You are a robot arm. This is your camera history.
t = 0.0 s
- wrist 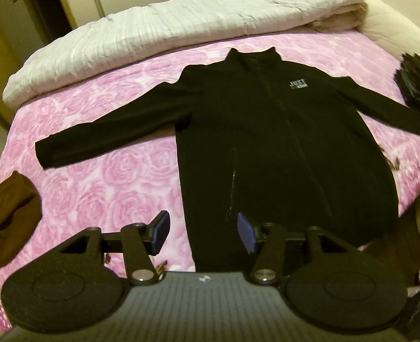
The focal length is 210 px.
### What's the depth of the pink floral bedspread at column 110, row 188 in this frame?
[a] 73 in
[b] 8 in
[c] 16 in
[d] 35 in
c

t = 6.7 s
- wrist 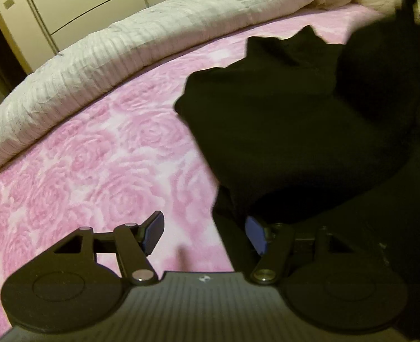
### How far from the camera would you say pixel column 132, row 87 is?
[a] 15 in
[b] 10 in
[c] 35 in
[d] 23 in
a

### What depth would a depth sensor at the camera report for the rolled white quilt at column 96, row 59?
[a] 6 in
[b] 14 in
b

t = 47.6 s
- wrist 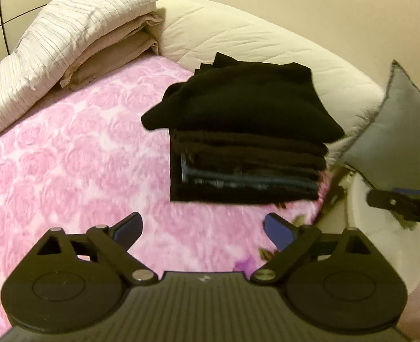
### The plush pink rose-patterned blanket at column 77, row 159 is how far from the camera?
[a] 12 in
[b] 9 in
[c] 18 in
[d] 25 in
c

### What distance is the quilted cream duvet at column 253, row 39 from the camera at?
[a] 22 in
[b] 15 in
a

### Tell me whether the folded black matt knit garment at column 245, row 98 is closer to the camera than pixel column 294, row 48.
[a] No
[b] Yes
b

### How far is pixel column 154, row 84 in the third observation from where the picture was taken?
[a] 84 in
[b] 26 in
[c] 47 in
b

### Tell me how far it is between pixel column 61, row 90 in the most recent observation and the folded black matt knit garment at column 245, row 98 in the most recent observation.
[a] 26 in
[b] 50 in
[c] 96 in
a

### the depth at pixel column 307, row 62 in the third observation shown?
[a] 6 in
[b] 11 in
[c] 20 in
c

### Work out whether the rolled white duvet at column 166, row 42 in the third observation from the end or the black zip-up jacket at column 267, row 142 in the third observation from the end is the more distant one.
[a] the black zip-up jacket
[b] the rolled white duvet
b

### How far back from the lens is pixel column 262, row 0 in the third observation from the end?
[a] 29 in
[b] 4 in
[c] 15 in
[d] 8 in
a

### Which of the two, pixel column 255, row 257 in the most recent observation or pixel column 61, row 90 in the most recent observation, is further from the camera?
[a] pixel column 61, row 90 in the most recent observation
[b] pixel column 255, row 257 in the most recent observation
a

